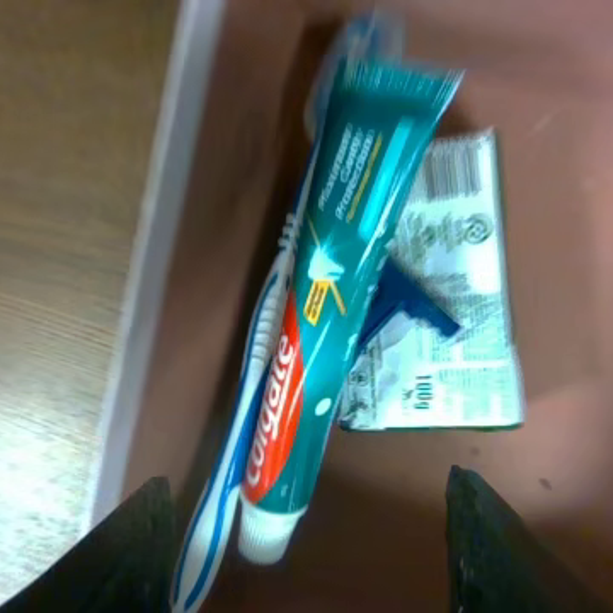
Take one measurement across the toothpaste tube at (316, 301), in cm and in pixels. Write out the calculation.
Real size: about 12.6 cm
Opposite edges: (243, 504), (401, 65)
Size in the image = sqrt((401 - 243)^2 + (504 - 65)^2) = 467 px
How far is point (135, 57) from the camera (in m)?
0.216
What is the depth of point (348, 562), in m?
0.208
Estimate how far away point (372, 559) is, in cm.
20.6
